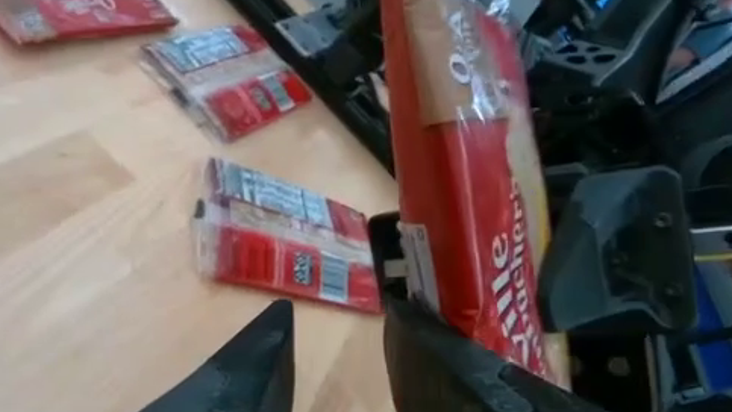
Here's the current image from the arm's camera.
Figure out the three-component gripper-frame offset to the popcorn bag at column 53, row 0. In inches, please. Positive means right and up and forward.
(-7.2, 3.8, 11.3)
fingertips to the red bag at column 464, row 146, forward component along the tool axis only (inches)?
0.2
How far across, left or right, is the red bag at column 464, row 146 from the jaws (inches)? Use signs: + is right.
1.0
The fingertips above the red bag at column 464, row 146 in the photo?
no
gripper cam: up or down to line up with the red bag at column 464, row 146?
up
